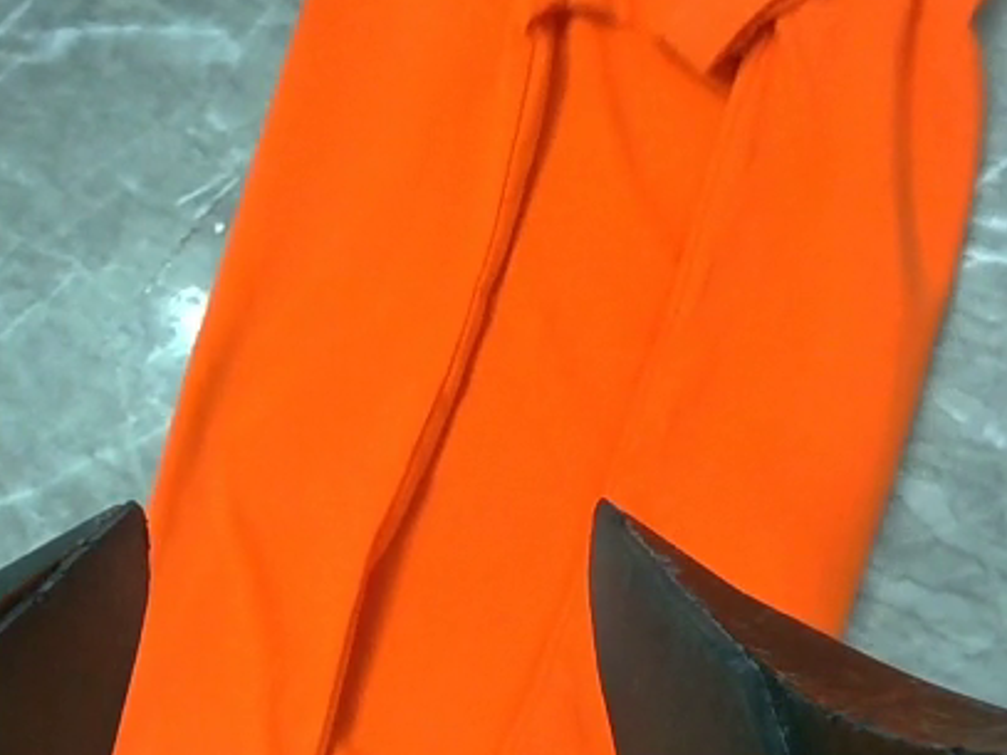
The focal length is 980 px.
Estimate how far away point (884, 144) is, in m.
0.289
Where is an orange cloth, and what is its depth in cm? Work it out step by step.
Location: (612, 186)
Edges: (217, 284), (888, 485)
Size in pixels = √((888 - 217)² + (485 - 284)²) = 700 px
Physical size ≈ 24.2 cm
Distance from the camera = focal length × physical size / size in pixels = 980 × 24.2 / 700 = 33.9 cm
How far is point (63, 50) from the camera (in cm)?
41.7
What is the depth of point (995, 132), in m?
0.286
